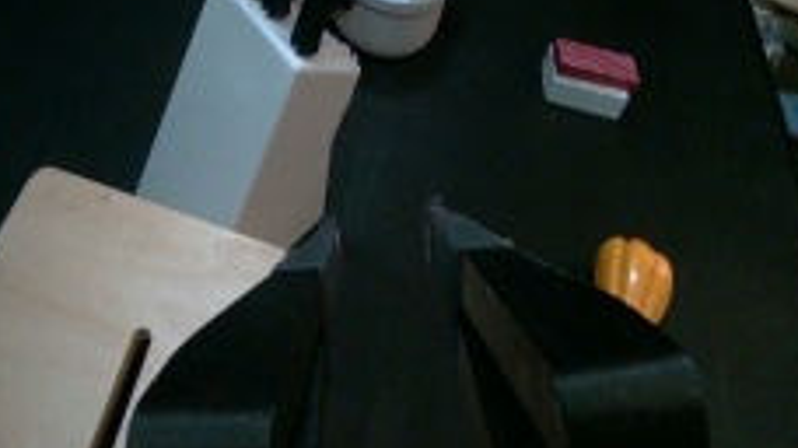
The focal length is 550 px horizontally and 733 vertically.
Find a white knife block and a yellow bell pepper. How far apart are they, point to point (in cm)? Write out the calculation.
White knife block: pixel (250, 127), depth ≈ 28.6 cm
Yellow bell pepper: pixel (642, 278), depth ≈ 36.0 cm
Offset in the image plane ≈ 25.2 cm
Depth offset = 36.0 - 28.6 = 7.4 cm
Total distance = √(offset in the image plane² + depth offset²) = √(25.2² + 7.4²) = 26.3 cm
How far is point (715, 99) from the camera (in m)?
0.528
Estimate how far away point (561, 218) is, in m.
0.428
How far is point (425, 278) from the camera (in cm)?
38.2
